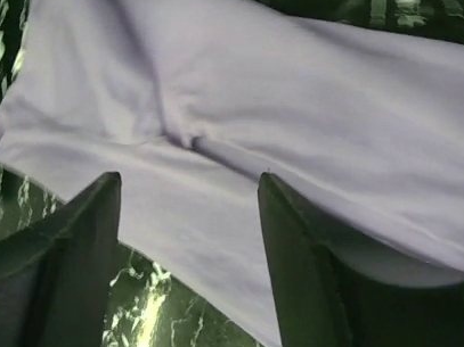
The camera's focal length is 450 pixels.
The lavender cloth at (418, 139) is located 166 mm from the end effector's fingertips.
